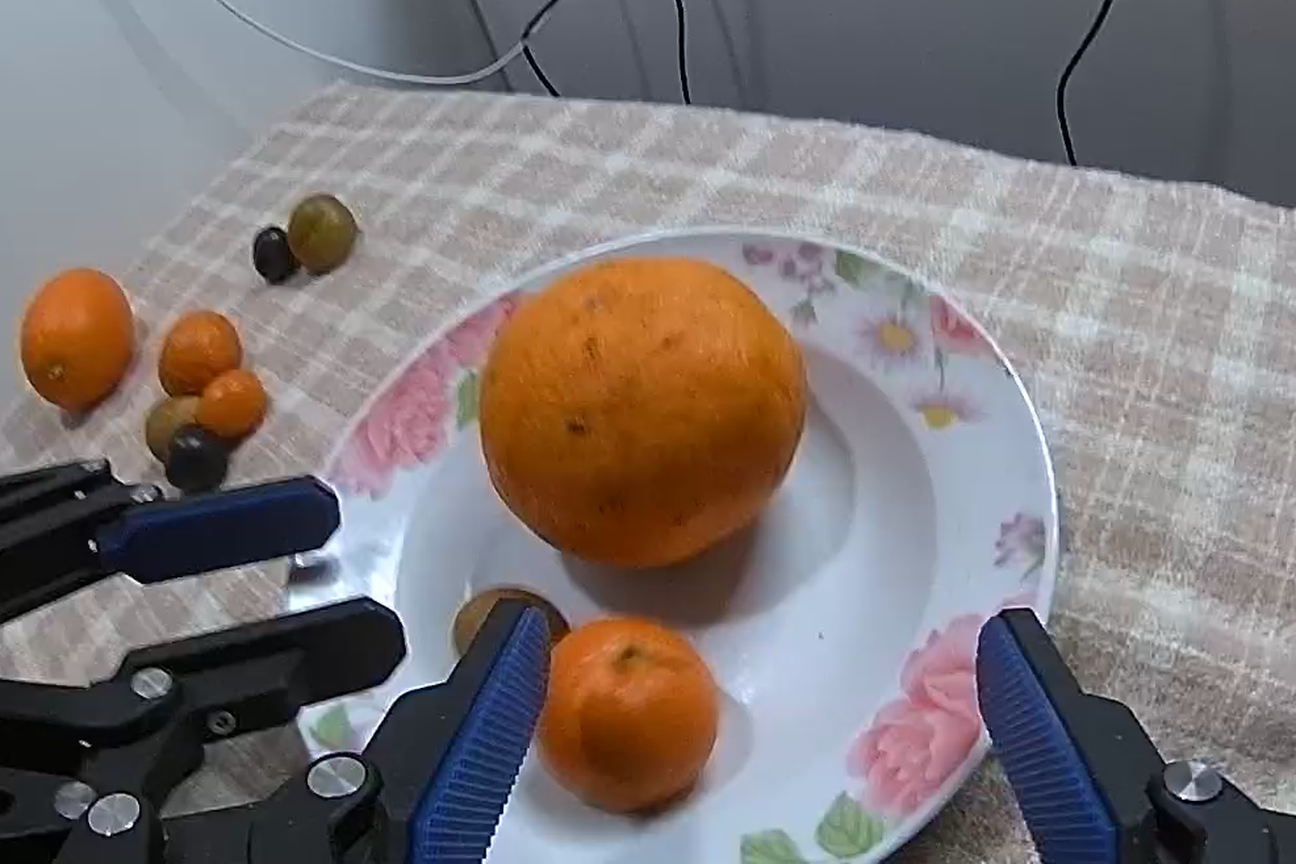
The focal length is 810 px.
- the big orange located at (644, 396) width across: 7.0 cm
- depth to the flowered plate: 17.5 cm
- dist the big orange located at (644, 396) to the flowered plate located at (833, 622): 6.7 cm
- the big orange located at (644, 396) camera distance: 15.3 cm
